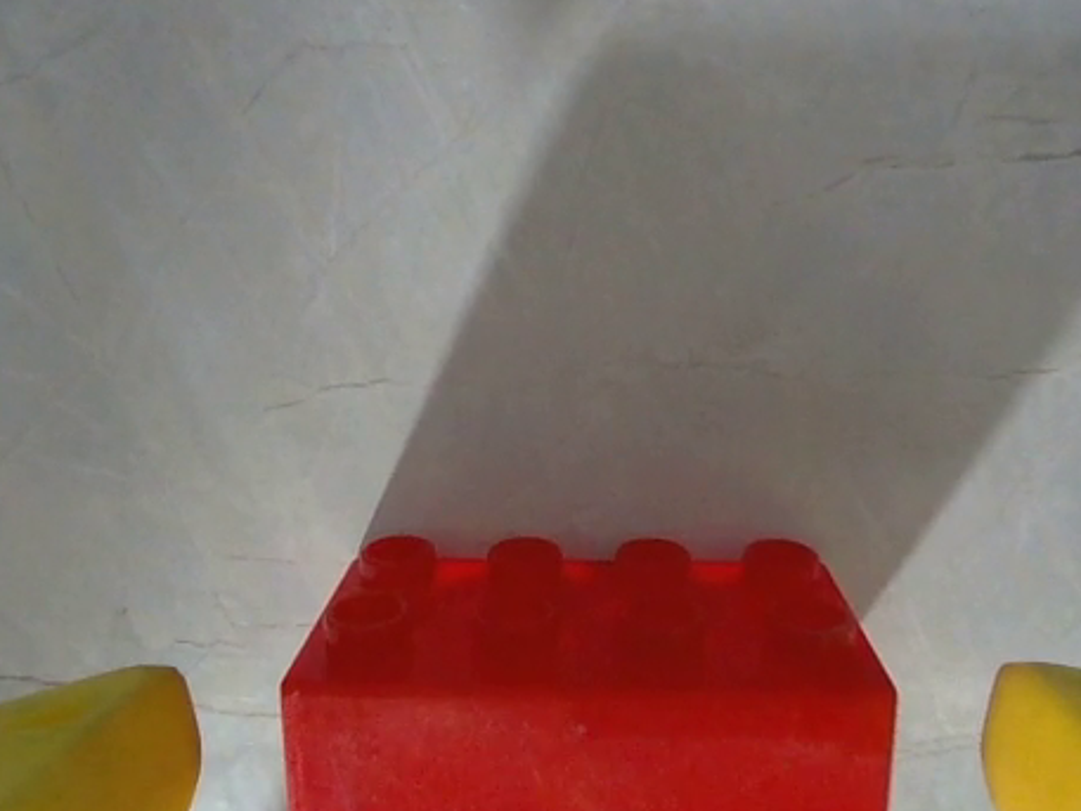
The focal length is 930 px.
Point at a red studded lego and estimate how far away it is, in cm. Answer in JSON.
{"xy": [649, 696], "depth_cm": 9.4}
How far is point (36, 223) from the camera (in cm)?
11.6
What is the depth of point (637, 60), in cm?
11.1
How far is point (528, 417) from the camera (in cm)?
12.0
